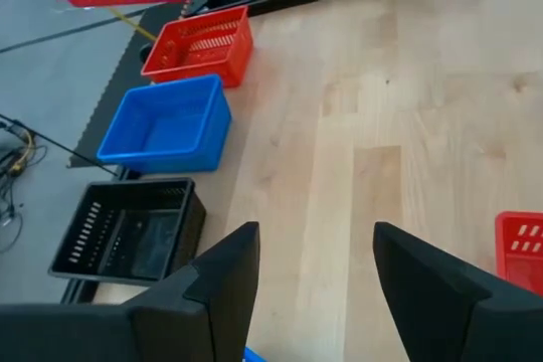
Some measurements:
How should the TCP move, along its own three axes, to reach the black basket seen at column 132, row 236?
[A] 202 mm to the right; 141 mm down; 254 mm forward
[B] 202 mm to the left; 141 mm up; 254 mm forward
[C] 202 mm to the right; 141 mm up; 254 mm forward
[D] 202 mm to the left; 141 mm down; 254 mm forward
[D] 202 mm to the left; 141 mm down; 254 mm forward
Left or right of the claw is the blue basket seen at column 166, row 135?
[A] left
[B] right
[A] left
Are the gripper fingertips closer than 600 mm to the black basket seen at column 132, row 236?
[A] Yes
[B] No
[A] Yes
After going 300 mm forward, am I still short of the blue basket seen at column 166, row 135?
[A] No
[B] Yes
[B] Yes
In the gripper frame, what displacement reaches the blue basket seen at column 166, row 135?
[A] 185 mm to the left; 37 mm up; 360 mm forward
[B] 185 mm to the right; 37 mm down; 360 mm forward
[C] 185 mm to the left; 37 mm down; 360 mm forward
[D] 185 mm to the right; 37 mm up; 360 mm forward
[C] 185 mm to the left; 37 mm down; 360 mm forward
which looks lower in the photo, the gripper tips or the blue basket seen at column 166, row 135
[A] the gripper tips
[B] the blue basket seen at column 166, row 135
[A] the gripper tips
